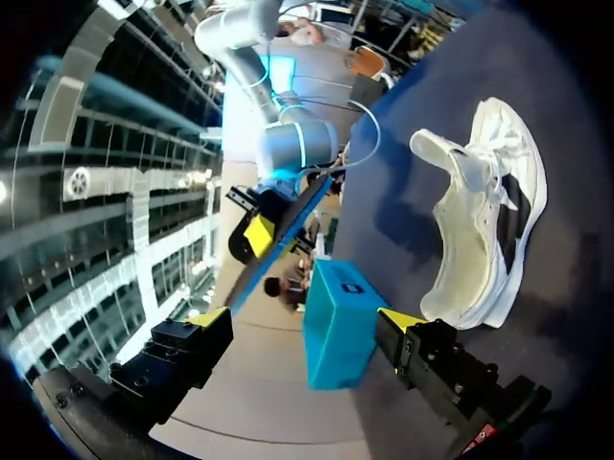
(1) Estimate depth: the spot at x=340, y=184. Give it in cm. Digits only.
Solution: 182.5
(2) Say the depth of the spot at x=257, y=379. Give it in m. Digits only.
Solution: 1.569
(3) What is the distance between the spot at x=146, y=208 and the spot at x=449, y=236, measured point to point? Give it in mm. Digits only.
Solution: 4727
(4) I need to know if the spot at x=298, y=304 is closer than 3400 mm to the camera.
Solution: yep
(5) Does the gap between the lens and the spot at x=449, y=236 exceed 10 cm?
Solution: yep
